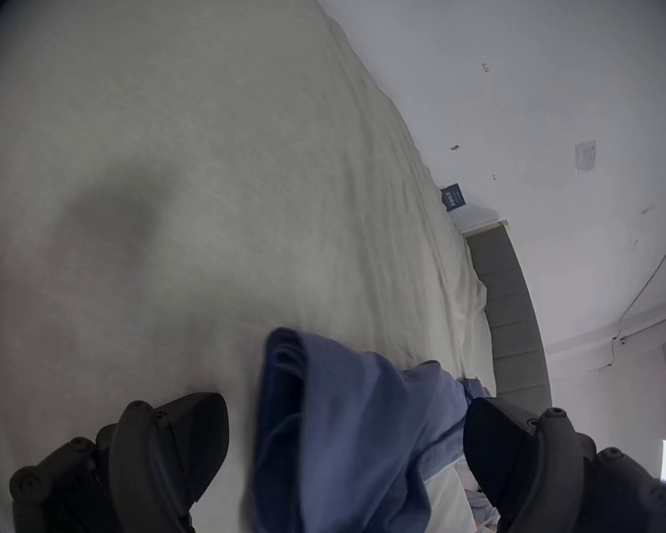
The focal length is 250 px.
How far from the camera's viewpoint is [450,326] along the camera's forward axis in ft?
1.518

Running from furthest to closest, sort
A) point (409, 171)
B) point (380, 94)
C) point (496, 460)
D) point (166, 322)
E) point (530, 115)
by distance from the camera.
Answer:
1. point (530, 115)
2. point (380, 94)
3. point (409, 171)
4. point (166, 322)
5. point (496, 460)

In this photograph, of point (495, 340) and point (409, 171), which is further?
point (495, 340)

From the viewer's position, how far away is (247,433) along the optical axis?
0.091 meters

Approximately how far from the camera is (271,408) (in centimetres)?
9.9

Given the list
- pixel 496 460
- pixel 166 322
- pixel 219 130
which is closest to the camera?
pixel 496 460

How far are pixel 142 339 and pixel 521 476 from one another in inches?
5.21

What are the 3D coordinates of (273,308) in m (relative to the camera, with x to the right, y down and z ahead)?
(-0.031, 0.022, 0.128)

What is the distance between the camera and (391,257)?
28.6 centimetres

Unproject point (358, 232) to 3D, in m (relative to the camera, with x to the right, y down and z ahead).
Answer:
(0.024, -0.032, 0.233)

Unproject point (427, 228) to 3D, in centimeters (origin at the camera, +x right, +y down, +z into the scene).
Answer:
(20.1, -8.4, 50.6)

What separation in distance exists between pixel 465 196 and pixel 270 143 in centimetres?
141.0

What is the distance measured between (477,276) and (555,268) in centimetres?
121.2

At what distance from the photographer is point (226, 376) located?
9.4cm

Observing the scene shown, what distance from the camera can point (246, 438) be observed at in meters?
0.089

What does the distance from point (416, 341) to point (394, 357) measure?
75 millimetres

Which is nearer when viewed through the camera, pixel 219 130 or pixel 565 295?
pixel 219 130

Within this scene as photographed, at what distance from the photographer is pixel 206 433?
2.73 inches

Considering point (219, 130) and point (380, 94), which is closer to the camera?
point (219, 130)

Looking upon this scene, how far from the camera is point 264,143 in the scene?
0.156 m

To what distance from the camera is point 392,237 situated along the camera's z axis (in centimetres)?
30.6

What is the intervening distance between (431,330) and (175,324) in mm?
346

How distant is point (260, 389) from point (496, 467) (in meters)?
0.104
